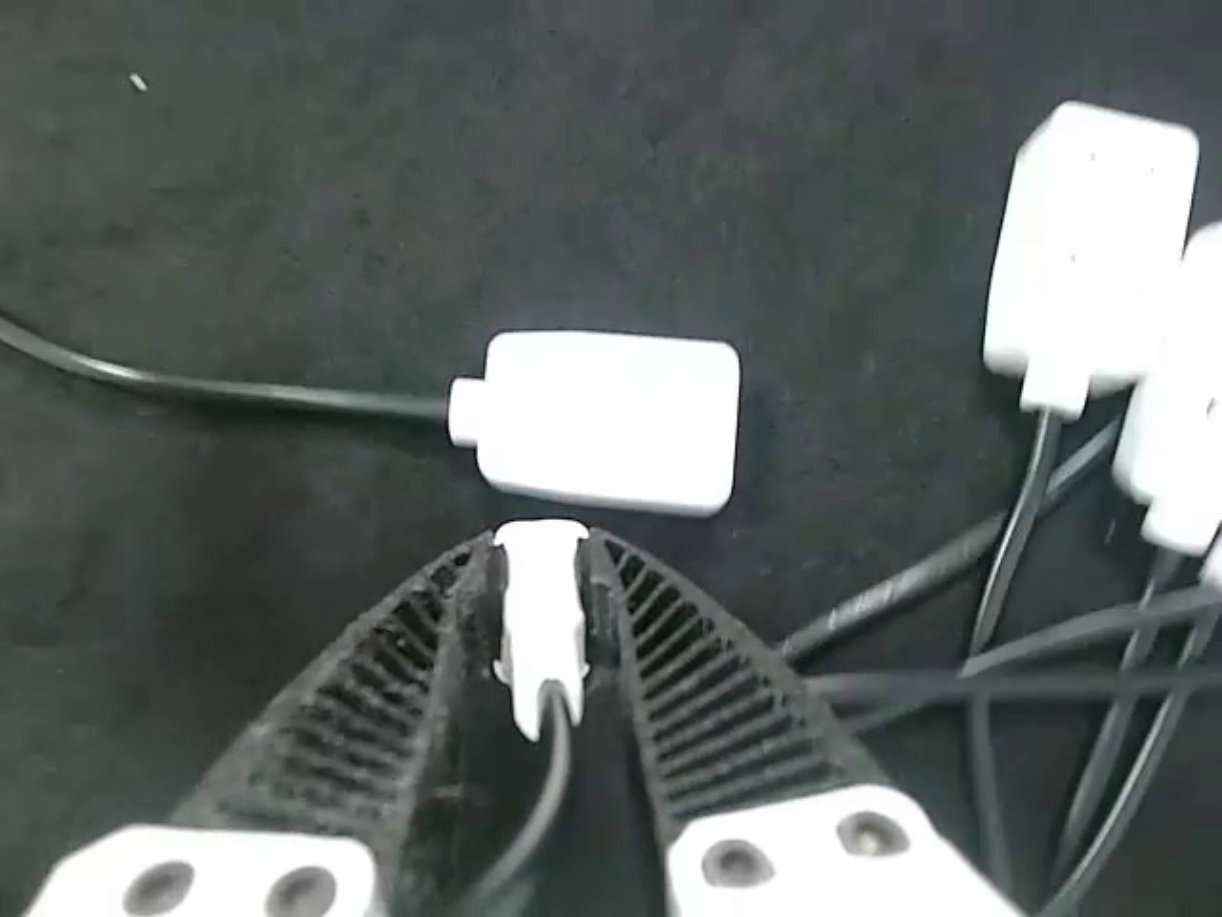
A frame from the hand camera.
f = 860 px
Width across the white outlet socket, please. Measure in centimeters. 3.4 centimeters.
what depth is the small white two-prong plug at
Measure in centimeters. 12.4 centimeters.
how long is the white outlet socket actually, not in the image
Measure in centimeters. 5.7 centimeters.
